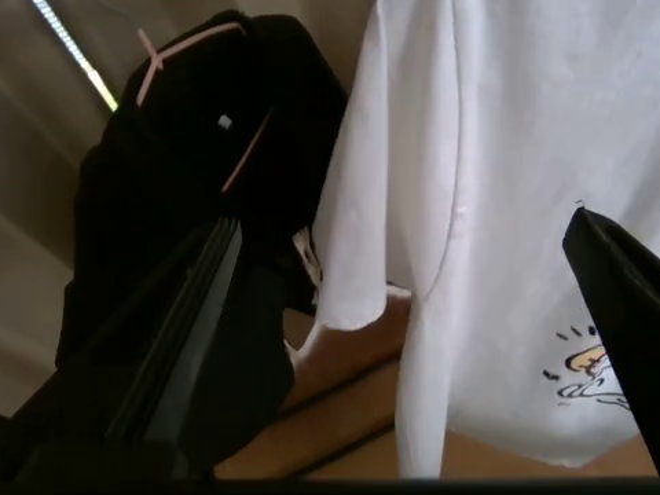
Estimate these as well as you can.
From the viewpoint of this photo, point [261, 399] is 59.9 centimetres away.
Along the camera's viewing axis, point [332, 465] is 117.6 centimetres out.
Taking depth into account, point [85, 92] and point [244, 165] are 27.4 centimetres apart.
